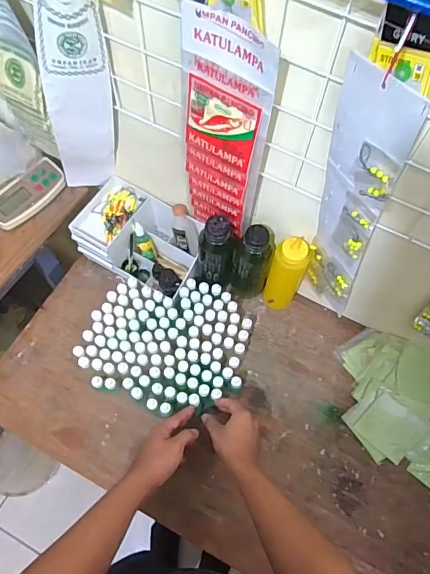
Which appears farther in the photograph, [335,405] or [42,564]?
[335,405]

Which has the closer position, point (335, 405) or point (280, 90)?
point (280, 90)

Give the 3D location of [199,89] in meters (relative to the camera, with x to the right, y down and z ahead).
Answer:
(-0.018, -0.232, 0.518)

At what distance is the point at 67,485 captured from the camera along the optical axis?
1316mm

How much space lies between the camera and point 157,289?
0.805 meters

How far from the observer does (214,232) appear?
690 millimetres

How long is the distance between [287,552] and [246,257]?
44.3 cm

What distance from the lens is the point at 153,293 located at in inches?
30.86

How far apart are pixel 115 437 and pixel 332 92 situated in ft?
2.017

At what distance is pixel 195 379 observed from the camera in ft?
2.361

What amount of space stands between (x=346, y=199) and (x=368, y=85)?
136 millimetres

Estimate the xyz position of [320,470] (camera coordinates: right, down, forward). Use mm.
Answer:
(183, 319, 692)

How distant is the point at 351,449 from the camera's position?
706mm

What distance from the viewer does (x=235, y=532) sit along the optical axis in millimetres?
642

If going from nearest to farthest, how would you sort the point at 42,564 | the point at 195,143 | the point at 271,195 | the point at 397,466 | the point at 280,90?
the point at 42,564 < the point at 280,90 < the point at 195,143 < the point at 397,466 < the point at 271,195

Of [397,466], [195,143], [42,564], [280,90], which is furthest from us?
[397,466]

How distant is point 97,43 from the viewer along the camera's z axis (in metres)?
0.548

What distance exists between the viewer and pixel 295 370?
77.7 cm

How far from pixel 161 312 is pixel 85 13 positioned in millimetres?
448

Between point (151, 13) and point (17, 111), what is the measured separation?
31.8cm

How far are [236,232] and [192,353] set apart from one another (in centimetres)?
22.7

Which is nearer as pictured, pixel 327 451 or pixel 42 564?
pixel 42 564

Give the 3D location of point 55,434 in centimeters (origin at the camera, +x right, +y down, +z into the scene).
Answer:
(-27.9, 25.8, 70.8)
